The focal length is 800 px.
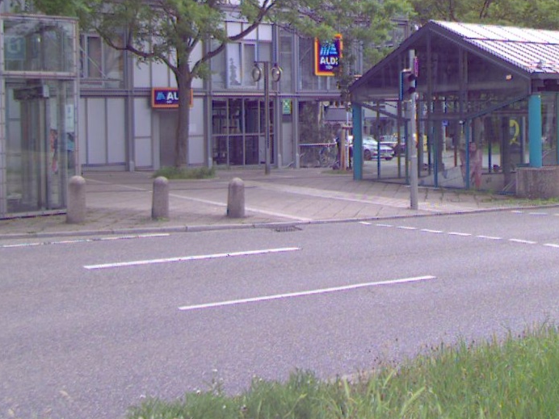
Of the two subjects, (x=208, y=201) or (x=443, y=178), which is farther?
(x=443, y=178)

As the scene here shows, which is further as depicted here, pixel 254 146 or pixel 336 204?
pixel 254 146

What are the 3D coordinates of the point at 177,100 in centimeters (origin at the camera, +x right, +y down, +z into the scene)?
(-340, -351, 2665)

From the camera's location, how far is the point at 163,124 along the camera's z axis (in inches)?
1268

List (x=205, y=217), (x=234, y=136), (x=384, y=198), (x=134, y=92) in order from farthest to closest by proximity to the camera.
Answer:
(x=234, y=136)
(x=134, y=92)
(x=384, y=198)
(x=205, y=217)

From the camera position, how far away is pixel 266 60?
3403 cm

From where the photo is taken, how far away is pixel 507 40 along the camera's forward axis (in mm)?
20841

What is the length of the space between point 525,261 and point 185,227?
6348 millimetres

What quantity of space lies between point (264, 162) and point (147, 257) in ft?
62.1

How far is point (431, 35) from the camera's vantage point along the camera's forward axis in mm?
23237

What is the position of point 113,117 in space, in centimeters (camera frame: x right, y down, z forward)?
(-625, -336, 3029)

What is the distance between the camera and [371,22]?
90.4 feet

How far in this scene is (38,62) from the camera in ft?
51.4

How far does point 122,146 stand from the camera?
30643 millimetres

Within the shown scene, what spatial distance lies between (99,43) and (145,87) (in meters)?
2.36

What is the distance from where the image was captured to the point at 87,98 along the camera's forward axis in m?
29.7

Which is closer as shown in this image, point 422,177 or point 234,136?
point 422,177

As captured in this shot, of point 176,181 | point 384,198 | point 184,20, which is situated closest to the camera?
point 384,198

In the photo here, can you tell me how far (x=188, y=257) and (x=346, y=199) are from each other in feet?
27.0

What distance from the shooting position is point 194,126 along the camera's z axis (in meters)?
32.2

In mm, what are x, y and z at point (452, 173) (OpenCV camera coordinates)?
(4863, -986, 22044)

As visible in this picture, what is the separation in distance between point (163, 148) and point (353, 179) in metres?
11.6

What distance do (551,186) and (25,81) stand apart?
41.1ft
